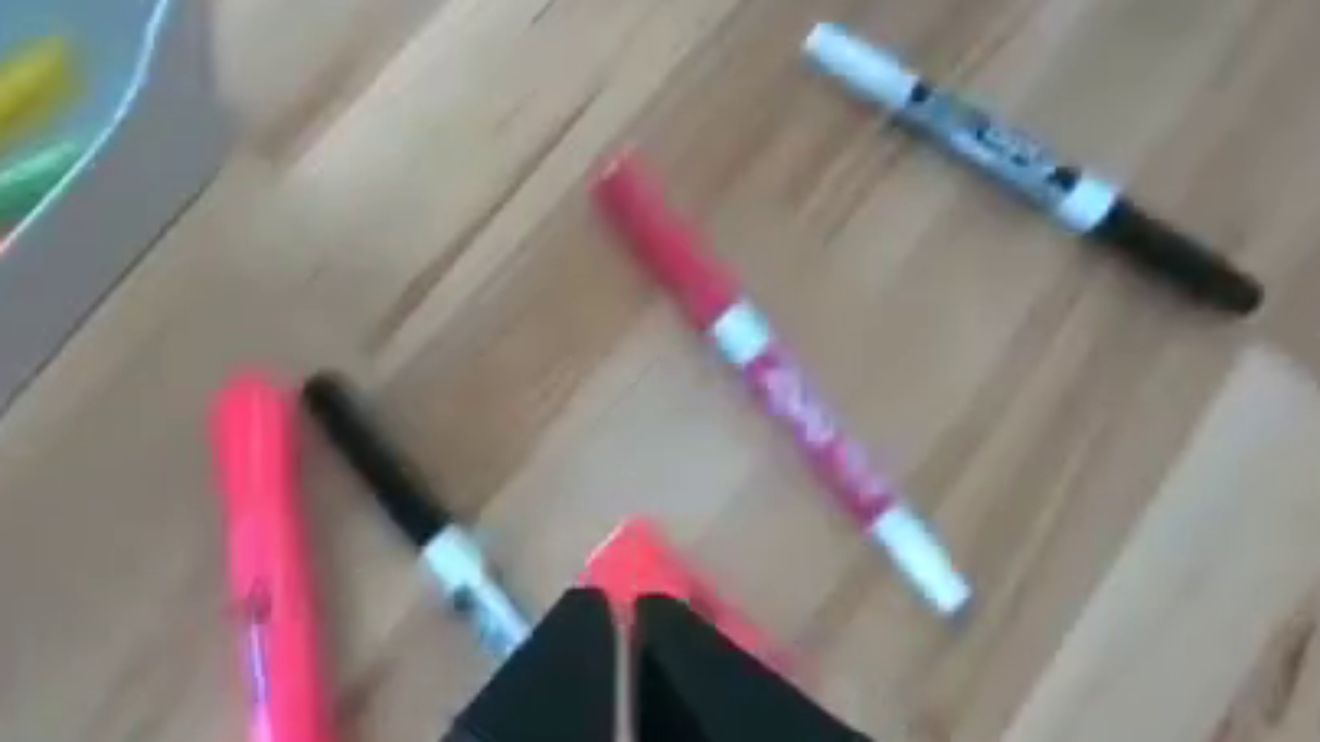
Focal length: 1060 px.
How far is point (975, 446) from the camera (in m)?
0.27
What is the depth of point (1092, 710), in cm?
25.6
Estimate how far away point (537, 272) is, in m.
0.26
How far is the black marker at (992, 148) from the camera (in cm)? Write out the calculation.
Real size ≈ 13.8 cm
Edge pixels: (809, 42), (1258, 303)
Apparent size = sqrt((1258 - 809)^2 + (303 - 42)^2) = 519 px
Depth = focal length * real size / apparent size = 1060 * 13.8 / 519 = 28.2 cm
